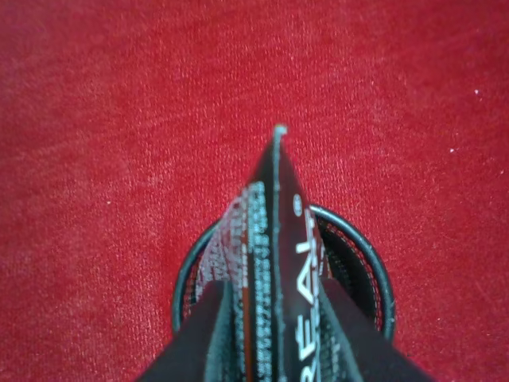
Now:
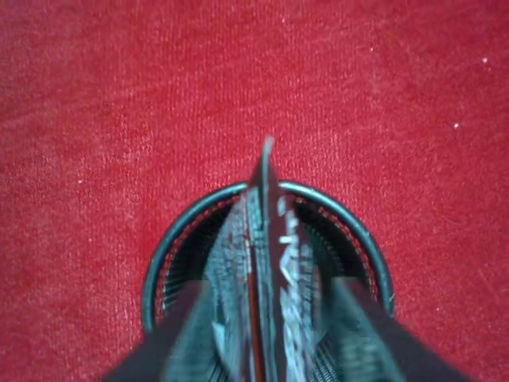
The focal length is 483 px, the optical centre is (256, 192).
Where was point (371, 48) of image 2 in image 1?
[372, 82]
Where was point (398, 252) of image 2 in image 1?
[401, 266]
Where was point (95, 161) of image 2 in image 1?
[122, 184]
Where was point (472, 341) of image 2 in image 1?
[472, 349]
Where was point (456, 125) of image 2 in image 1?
[451, 150]
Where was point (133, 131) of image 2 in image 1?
[156, 157]
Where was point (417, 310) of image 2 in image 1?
[419, 320]
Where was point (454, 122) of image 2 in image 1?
[450, 148]
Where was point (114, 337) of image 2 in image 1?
[138, 344]
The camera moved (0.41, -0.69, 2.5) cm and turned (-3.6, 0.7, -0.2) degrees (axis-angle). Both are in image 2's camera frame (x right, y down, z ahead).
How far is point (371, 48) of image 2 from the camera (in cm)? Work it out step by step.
Match in image 1: (372, 82)
Lens distortion: small
With the camera's turn undone = (372, 82) rotated by (3.6, -0.7, 0.2) degrees = (368, 50)
Shift in x = 368 - 371 = -3 px, too small to triangulate
Depth ≈ 27.9 cm
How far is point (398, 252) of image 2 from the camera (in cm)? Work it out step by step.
Match in image 1: (401, 266)
Lens distortion: small
With the camera's turn undone = (401, 266) rotated by (3.6, -0.7, 0.2) degrees = (393, 235)
Shift in y = 235 - 252 = -17 px
Pixels from centre = 235 - 192 = 43 px
Depth = (focal length · move down - pixels from centre · move ahead) / shift = (483 · (-0.69) - 43 · 2.5) / (-17) = (-333.27 - 107.5) / (-17) = -440.77 / (-17) = 25.9 cm
